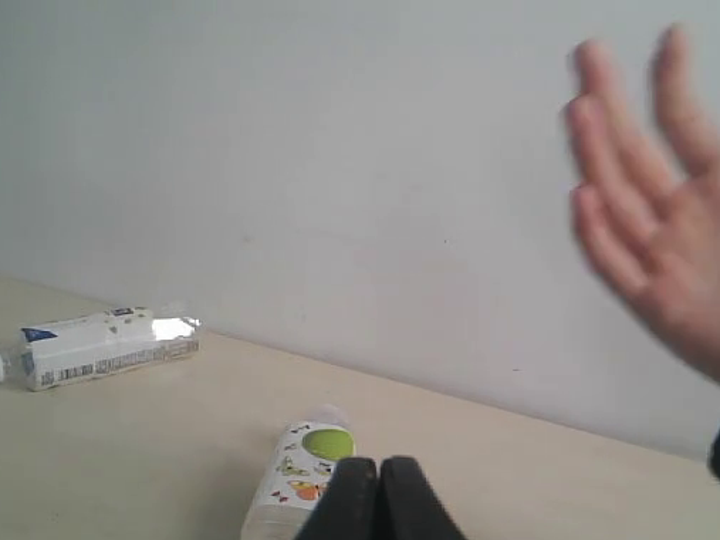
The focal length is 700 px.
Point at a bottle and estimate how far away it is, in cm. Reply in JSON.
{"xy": [102, 344], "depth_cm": 69.4}
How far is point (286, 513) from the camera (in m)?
0.445
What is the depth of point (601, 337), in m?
0.667
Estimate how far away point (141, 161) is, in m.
0.806
